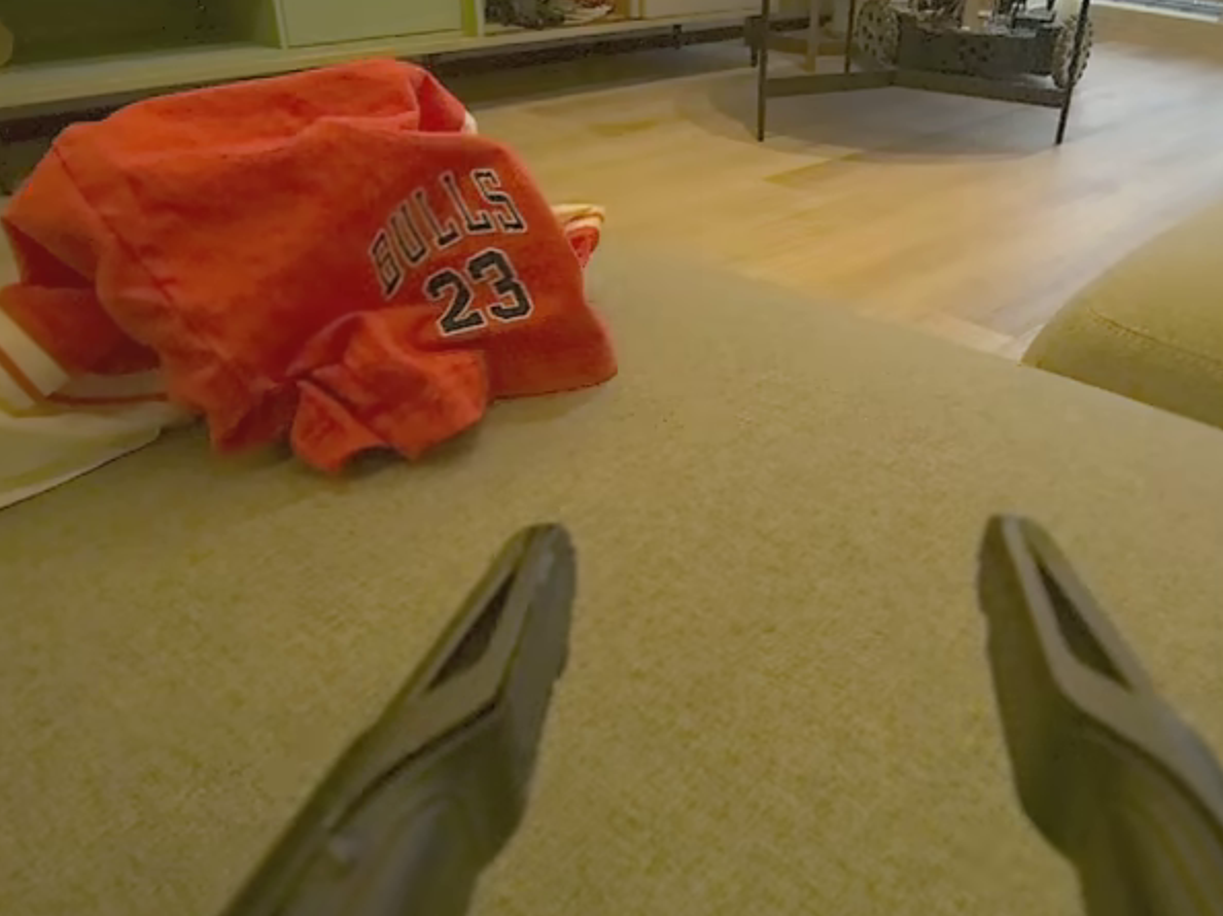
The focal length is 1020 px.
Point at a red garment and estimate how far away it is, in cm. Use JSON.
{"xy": [287, 239], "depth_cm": 33.0}
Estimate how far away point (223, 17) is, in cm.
202.5
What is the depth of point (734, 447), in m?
0.37
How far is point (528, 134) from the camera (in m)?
2.21
